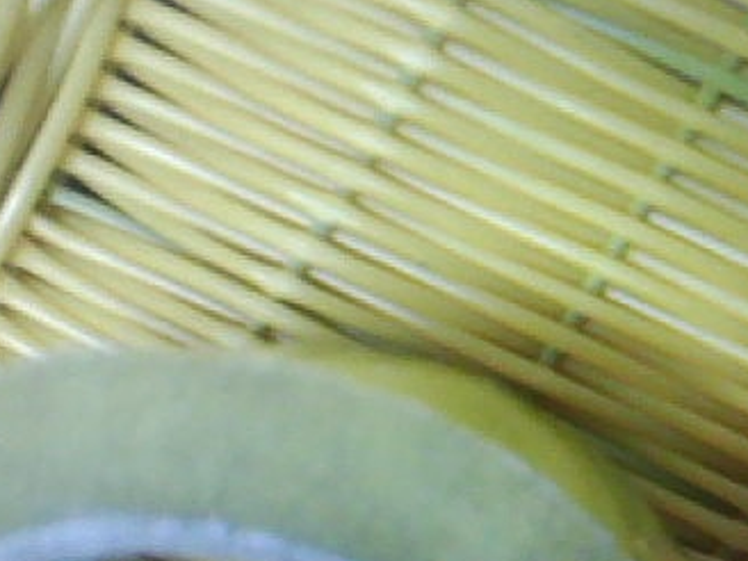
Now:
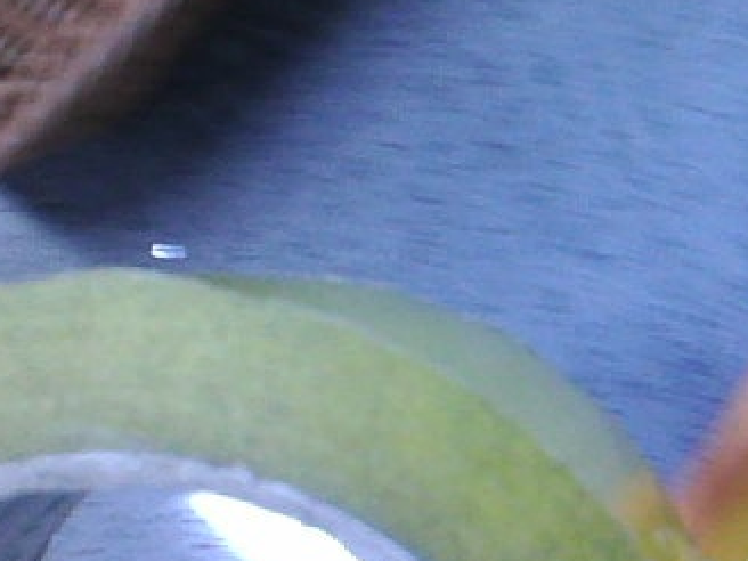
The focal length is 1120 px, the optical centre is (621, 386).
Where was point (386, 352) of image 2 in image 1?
moved
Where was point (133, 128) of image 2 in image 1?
out of view
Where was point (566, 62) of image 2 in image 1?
out of view
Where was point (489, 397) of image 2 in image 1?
moved
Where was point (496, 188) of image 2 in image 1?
out of view
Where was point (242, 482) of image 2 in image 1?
moved
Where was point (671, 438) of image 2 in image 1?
out of view
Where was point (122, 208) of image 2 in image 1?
out of view
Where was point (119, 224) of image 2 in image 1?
out of view
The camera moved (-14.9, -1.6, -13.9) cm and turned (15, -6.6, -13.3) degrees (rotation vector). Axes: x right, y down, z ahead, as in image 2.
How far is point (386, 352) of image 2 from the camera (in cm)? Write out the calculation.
In image 1: it moved, so can't triangulate
Depth ≈ 9.8 cm
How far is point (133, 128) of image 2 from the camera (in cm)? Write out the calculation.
In image 1: out of view, so can't triangulate
Depth ≈ 34.4 cm
